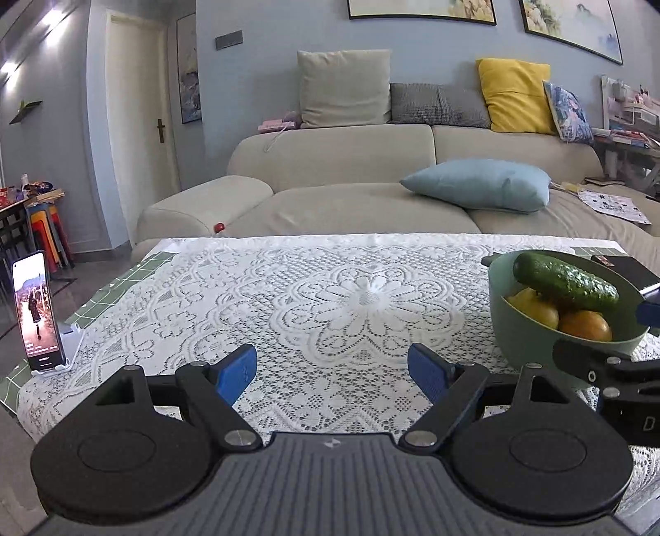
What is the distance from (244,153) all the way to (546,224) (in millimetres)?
1307

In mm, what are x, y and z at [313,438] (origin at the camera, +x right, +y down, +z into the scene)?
(-4, 34, 58)

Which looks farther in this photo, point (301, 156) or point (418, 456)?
point (301, 156)

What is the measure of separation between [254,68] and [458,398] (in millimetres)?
1790

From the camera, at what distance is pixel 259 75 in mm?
1376

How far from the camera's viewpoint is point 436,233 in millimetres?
671

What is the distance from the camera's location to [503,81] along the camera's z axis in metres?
1.110

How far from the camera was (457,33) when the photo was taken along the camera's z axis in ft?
3.684

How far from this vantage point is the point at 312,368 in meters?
0.304

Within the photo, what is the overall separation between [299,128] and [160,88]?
82.87 inches

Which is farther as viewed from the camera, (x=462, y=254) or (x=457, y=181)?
(x=457, y=181)

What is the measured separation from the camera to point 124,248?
2.061 metres

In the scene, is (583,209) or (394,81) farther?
(394,81)

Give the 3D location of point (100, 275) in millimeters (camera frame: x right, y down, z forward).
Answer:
(-1649, 1, 1739)

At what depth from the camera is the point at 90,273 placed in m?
1.813

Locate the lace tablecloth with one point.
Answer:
[330,297]

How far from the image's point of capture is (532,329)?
0.206m

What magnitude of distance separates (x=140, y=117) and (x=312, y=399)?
2.955 metres
